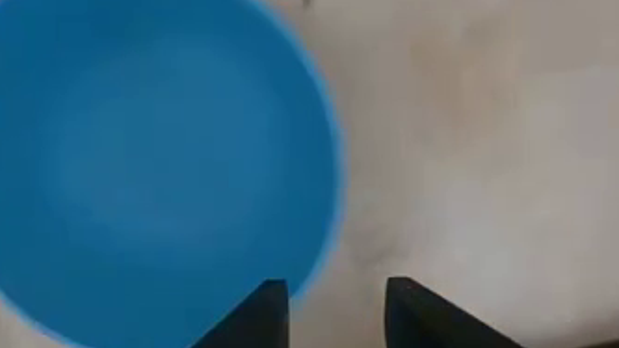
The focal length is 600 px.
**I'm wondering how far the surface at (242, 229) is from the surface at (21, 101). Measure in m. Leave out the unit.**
0.105

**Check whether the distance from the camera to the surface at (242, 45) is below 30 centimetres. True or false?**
true

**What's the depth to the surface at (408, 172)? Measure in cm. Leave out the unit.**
27.1

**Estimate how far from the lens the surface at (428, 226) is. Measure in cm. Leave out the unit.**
27.7

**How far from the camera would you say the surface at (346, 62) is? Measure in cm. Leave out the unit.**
26.1

